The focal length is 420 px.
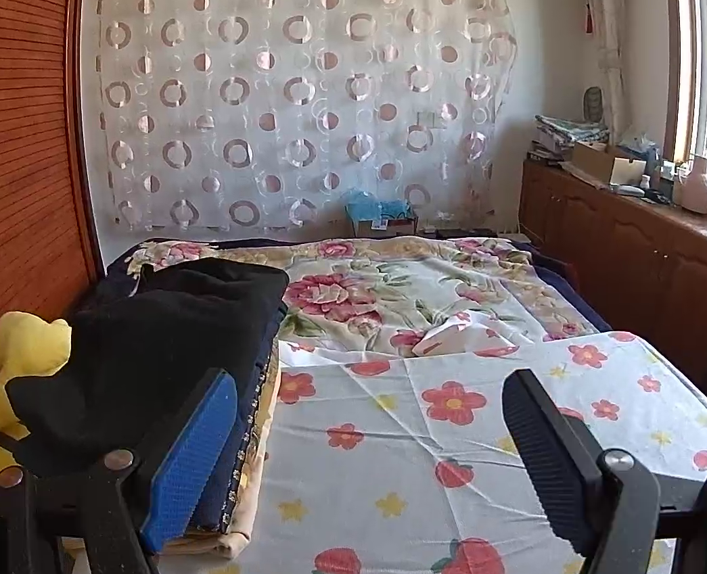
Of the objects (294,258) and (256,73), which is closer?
(294,258)

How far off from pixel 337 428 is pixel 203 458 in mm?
304

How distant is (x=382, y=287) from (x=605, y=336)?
757mm

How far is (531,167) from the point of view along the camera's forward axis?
2119mm

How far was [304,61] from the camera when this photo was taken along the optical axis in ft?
5.951

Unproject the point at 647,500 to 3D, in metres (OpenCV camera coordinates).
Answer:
(0.054, 0.041, 0.056)

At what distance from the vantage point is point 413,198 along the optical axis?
7.147 ft

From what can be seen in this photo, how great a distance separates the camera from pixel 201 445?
0.300ft

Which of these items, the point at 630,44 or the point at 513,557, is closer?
the point at 513,557

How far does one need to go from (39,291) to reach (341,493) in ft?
3.243

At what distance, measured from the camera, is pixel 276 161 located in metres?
2.009

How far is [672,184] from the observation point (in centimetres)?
142.7

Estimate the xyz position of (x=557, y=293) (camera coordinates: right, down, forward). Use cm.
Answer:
(62.3, 2.5, 117.2)

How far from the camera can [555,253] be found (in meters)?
1.991

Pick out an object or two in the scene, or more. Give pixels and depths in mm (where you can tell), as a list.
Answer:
- folded black garment (163, 349)
- bed (684, 424): 327 mm
- white flower-and-strawberry printed sheet (413, 491): 310 mm

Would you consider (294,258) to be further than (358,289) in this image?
Yes

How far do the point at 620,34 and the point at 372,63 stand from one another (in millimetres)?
1360

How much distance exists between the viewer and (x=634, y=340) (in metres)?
0.482
